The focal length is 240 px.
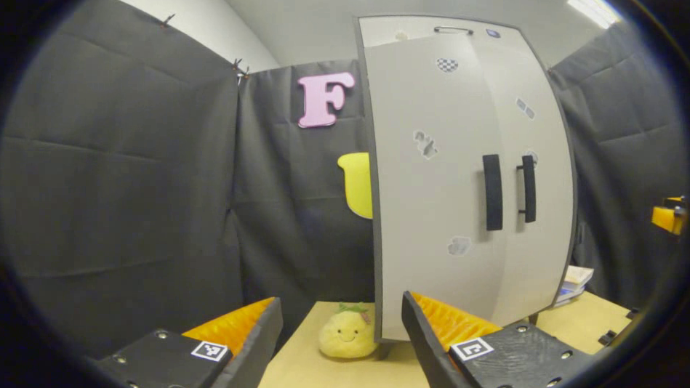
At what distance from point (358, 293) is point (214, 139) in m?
1.152

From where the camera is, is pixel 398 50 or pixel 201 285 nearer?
pixel 398 50

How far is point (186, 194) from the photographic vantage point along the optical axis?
807 mm

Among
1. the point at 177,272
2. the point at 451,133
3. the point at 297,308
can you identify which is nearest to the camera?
the point at 451,133

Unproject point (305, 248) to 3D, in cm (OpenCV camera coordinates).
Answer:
(-19.5, 31.0, 112.6)

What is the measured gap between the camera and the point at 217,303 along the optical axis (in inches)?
33.95

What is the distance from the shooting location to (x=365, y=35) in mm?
532

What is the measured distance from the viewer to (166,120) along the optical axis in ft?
2.242

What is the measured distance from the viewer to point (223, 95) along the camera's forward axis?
104.5 cm

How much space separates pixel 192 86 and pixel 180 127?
261mm

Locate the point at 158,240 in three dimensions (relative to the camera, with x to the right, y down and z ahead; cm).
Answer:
(-68.6, 20.9, 63.9)

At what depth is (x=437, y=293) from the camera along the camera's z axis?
1.655ft

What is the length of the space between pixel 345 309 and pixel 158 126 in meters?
1.035

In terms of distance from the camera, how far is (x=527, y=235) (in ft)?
1.419

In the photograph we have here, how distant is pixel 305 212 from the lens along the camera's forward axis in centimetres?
113.4

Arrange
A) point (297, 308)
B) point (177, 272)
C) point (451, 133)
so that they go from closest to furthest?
point (451, 133) < point (177, 272) < point (297, 308)

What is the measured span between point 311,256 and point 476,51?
1.173m

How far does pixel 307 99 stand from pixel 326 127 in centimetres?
23.2

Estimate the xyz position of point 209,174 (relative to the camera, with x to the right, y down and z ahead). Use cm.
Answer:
(-62.8, -9.9, 94.7)

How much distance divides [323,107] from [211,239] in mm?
954

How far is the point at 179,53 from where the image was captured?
0.674 meters

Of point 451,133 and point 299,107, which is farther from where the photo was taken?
point 299,107

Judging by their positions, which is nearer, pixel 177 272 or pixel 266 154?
pixel 177 272
